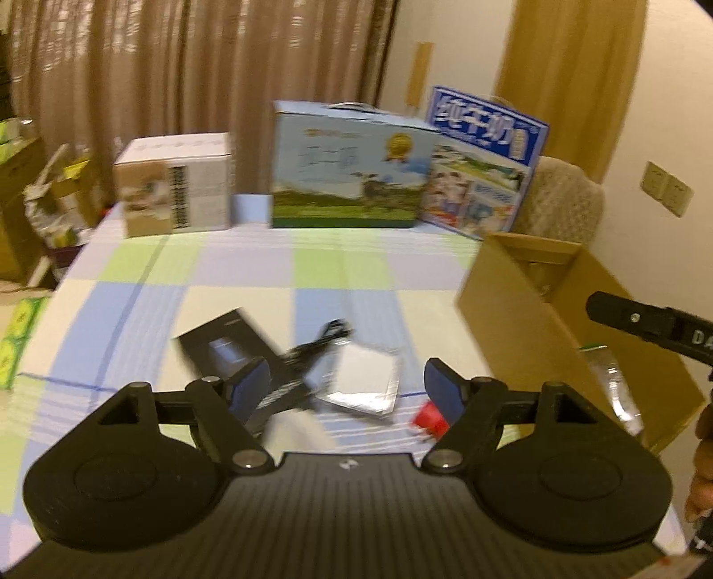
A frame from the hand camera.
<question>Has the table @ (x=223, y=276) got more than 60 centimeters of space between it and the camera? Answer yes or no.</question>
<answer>No</answer>
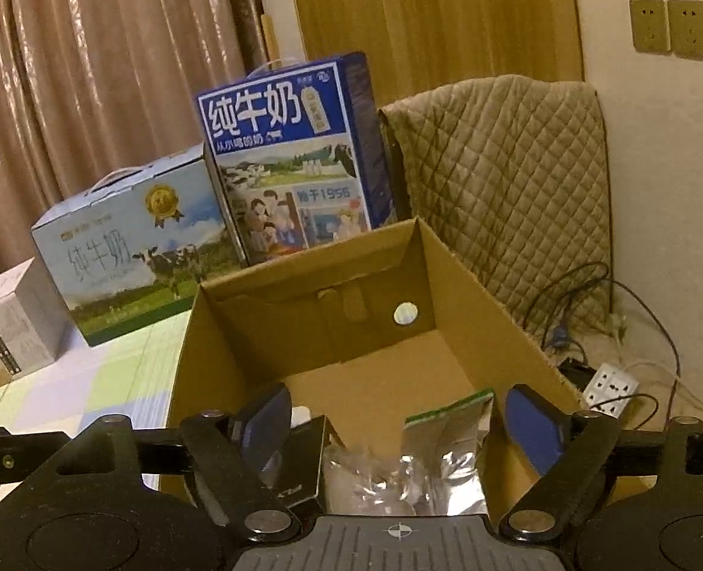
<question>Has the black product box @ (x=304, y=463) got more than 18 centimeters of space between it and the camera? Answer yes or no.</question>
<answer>Yes</answer>
